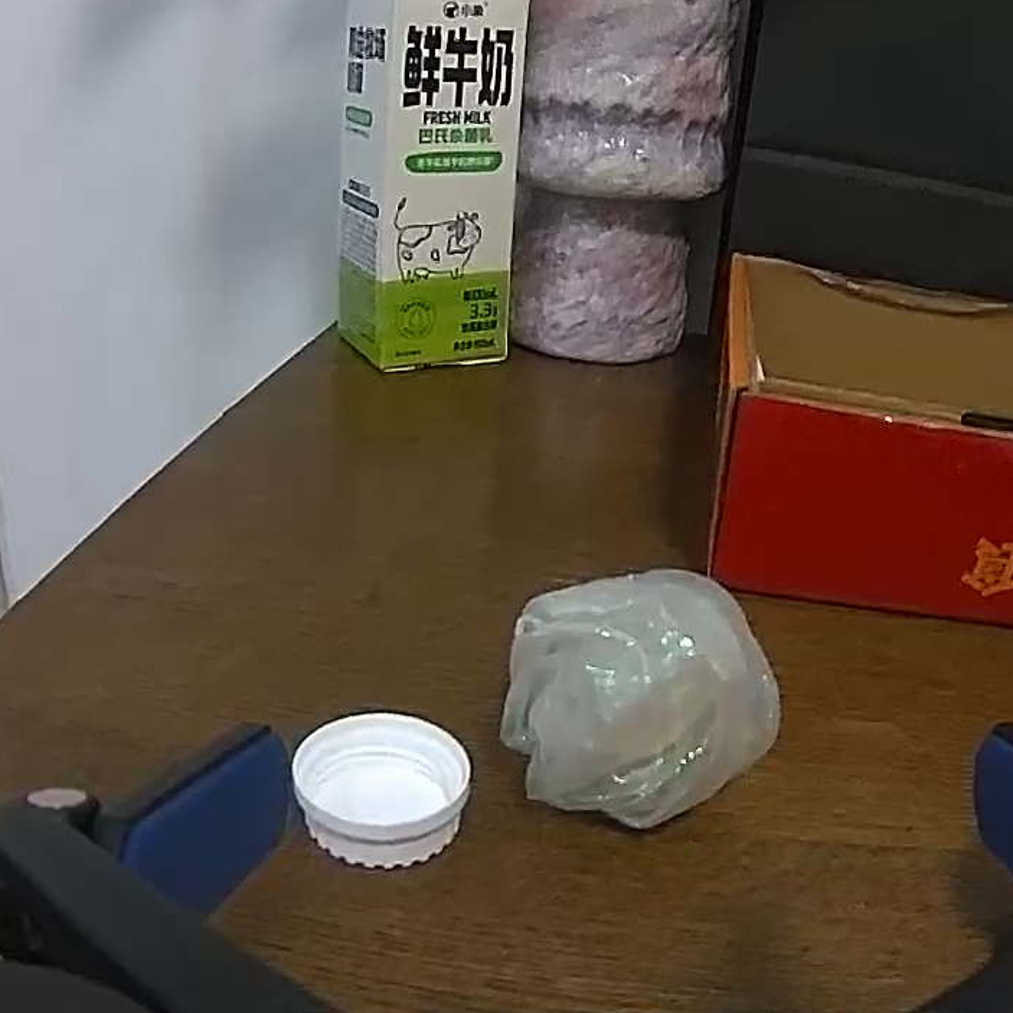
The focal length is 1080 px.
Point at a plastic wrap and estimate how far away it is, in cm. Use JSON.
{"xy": [641, 701], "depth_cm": 22.4}
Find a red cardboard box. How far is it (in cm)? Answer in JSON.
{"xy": [914, 453], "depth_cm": 33.1}
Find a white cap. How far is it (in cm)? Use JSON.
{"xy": [378, 784], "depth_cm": 22.9}
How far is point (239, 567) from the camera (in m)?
0.340
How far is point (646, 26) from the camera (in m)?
0.495
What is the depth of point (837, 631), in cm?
34.4
